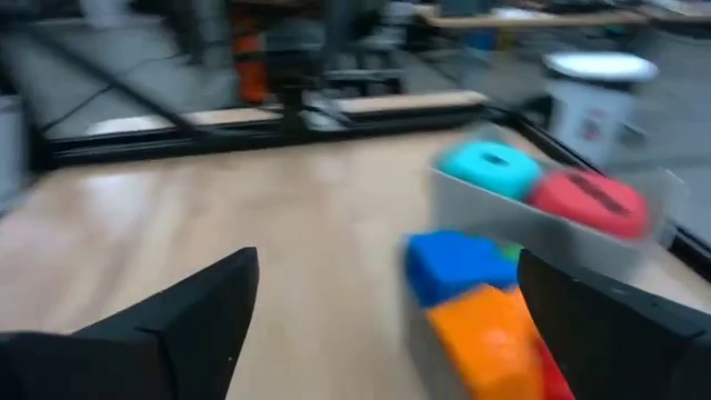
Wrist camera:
Operator: How far from the camera would you say point (6, 327) is? (Unit: millimeters) Answer in a sentence.
Robot: Seen from the camera, point (6, 327) lies at a depth of 301mm.
Operator: depth from camera for point (603, 258)
(Unit: millimeters) Answer in a sentence.
Robot: Point (603, 258) lies at roughly 264mm from the camera.
Operator: Of point (384, 128) and point (344, 227), which one is farther from the camera? Answer in a sentence.
Robot: Of point (344, 227) and point (384, 128), the more remote from the camera is point (384, 128).
Operator: Assess if point (259, 318) is at a larger distance from the camera than point (186, 206). Answer yes or no.
Robot: no
Operator: Camera-to-point (477, 193) range? (Unit: millimeters) Answer in a sentence.
Robot: Point (477, 193) has a depth from the camera of 310mm.
Operator: Measure point (384, 128) to point (259, 318), straight line. (Unit: millimeters) Answer in a sentence.
Robot: The 3D distance between point (384, 128) and point (259, 318) comes to 376mm.
Operator: Point (477, 193) to point (186, 206), how far? (Unit: millimeters) Answer in a sentence.
Robot: Measured point to point, point (477, 193) and point (186, 206) are 342mm apart.
